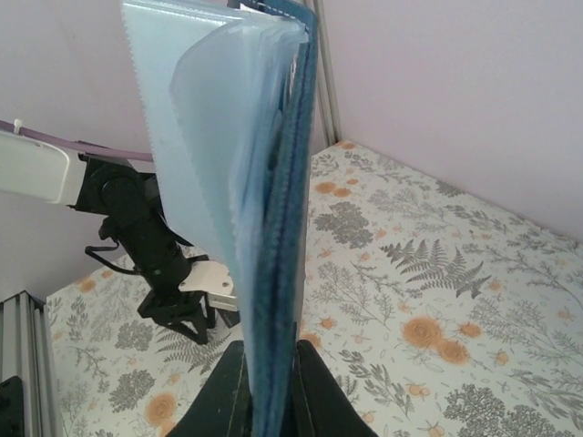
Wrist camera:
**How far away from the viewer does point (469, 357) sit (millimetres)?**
460 millimetres

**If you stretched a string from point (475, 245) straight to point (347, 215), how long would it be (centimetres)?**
21.0 centimetres

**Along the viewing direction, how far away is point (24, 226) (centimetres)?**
66.0 centimetres

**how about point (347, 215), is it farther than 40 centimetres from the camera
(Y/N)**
Y

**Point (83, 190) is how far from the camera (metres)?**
0.381 metres

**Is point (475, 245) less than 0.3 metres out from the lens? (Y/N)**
N

